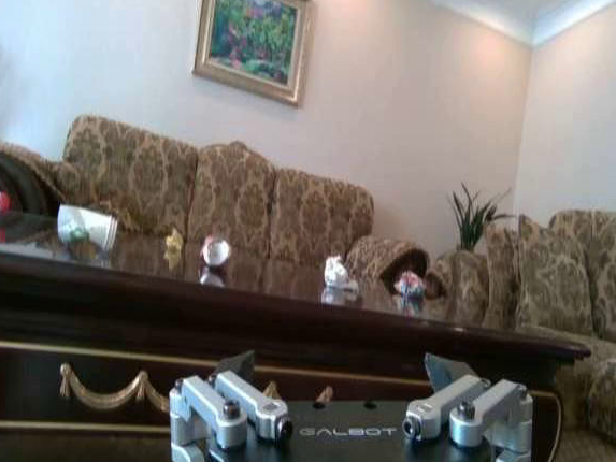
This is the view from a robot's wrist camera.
The spot at pixel column 71, row 196 appears at a camera distance of 1.8 m.
Looking through the camera, the spot at pixel column 376, row 323 is about 0.7 m away.
The camera depth at the spot at pixel column 238, row 297 is 0.6 m.
The spot at pixel column 312, row 354 is at a depth of 0.7 m.
Along the camera's viewing axis, the spot at pixel column 286, row 104 is 2.8 m out.
Going straight from the spot at pixel column 394, row 175 to the spot at pixel column 286, row 104 covers 1.0 m.
From the spot at pixel column 376, row 323 to the spot at pixel column 37, row 20 it is 2.8 m.
The spot at pixel column 394, row 175 has a depth from the camera of 3.0 m.
